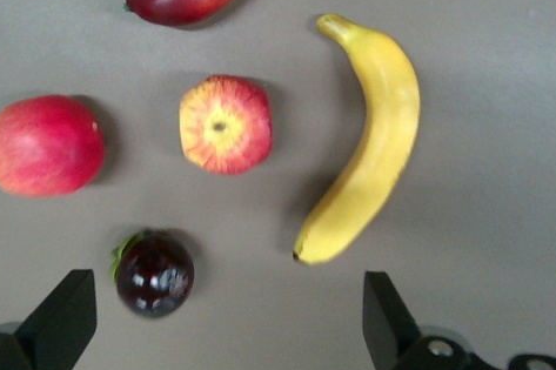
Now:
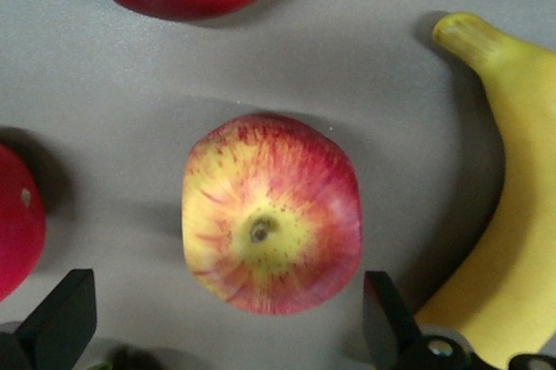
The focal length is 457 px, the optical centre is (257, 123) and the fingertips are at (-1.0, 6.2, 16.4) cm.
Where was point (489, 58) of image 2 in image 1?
[344, 37]
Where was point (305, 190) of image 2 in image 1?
[238, 102]
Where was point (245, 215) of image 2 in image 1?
[210, 117]
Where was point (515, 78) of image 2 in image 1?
[358, 46]
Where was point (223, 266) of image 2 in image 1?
[201, 144]
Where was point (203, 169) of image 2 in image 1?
[189, 96]
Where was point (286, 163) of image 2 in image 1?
[229, 90]
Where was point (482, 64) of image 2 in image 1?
[341, 40]
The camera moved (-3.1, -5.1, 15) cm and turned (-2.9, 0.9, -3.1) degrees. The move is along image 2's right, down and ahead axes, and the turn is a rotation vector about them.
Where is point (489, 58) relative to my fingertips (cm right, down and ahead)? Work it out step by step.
In image 1: (344, 37)
Lens distortion: small
Corrected for the turn = (344, 37) rotated by (2.9, -0.9, 3.1) degrees = (343, 18)
Shift in x = 343 − 489 = -146 px
Pixels from centre = 343 − 257 = 86 px
Depth = (focal length × move right − pixels from centre × move ahead) ÷ shift = (457 × (-3.1) − 86 × 15) ÷ (-146) = (-1416.7 − 1290) ÷ (-146) = -2706.7 ÷ (-146) = 18.5 cm
Right of the camera = (x − centre x) × depth ÷ focal length = (489 − 257) × 18.5 ÷ 457 = 9.4 cm
Down from the camera = (y − centre y) × depth ÷ focal length = (58 − 123) × 18.5 ÷ 457 = -2.6 cm
From the fingertips = (right, down, depth) − fingertips = (9.4, -2.6, 18.5) − (-1.0, 6.2, 16.4) = (10.4, -8.8, 2.1) cm
If I closed now, would that point be between the fingertips? no
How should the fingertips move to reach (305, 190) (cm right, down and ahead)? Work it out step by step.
In image 1: (238, 102)
Lens distortion: small
Corrected for the turn = (238, 102) rotated by (2.9, -0.9, 3.1) degrees = (233, 78)
Shift in y = 78 − 190 = -112 px
Pixels from centre = 78 − 123 = -45 px
Depth = (focal length × move down − pixels from centre × move ahead) ÷ shift = (457 × (-5.1) − (-45) × 15) ÷ (-112) = (-2330.7 − (-675)) ÷ (-112) = -1655.7 ÷ (-112) = 14.8 cm
Right of the camera = (x − centre x) × depth ÷ focal length = (305 − 257) × 14.8 ÷ 457 = 1.6 cm
Down from the camera = (y − centre y) × depth ÷ focal length = (190 − 123) × 14.8 ÷ 457 = 2.2 cm
From the fingertips = (right, down, depth) − fingertips = (1.6, 2.2, 14.8) − (-1.0, 6.2, 16.4) = (2.6, -4.0, -1.6) cm
If I closed now, would that point be between the fingertips? no
